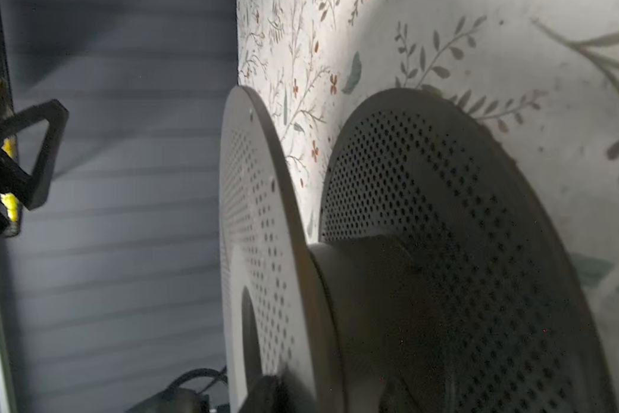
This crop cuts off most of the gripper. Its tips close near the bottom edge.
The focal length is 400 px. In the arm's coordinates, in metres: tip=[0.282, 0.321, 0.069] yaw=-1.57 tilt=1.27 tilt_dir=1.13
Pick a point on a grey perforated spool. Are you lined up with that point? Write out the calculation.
Grey perforated spool: at (460, 286)
Going straight down, the gripper lands at: (516, 357)
Error right in the picture ≈ -0.014 m
Error up in the picture ≈ 0.016 m
Picture right, in the arm's axes = (cos(yaw), sin(yaw)) = (cos(-1.57), sin(-1.57)) = (0.001, -1.000)
Picture up, in the arm's axes = (-sin(yaw), cos(yaw)) = (1.000, 0.001)
Move = error right · picture right + error up · picture up = -0.014 · (0.001, -1.000) + 0.016 · (1.000, 0.001) = (0.016, 0.014) m
New position = tip + move = (0.282, 0.321) + (0.016, 0.014) = (0.298, 0.335) m
Distance to move = √(0.016² + 0.014²) = 0.021 m
Lined up (within 0.02 m)? 0.021 ≥ 0.02, so no
